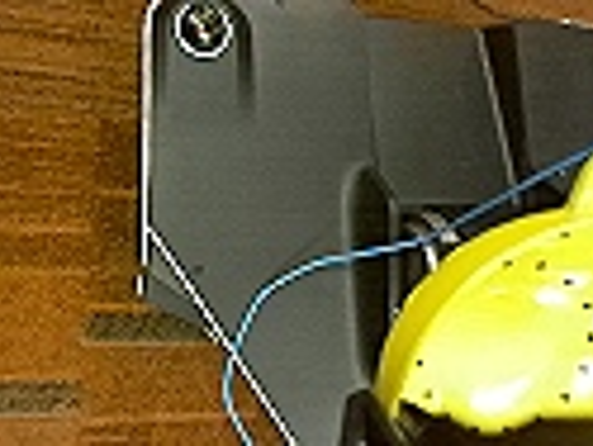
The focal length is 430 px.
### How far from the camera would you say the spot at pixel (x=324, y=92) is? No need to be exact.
451 mm

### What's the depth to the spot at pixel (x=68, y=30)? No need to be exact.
491 mm

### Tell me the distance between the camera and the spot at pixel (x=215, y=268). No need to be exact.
406 mm

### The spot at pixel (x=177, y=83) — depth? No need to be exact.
423 mm

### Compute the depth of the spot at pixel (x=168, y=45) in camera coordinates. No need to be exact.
424 mm

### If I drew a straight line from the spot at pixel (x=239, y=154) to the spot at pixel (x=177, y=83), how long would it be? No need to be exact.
92 mm

